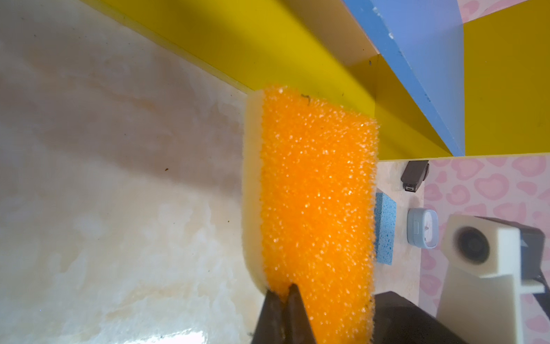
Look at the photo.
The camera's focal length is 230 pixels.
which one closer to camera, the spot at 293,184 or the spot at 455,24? the spot at 293,184
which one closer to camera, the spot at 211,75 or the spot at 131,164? the spot at 131,164
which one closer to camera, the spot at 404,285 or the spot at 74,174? the spot at 74,174
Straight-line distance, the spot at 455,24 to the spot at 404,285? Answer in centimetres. 52 centimetres
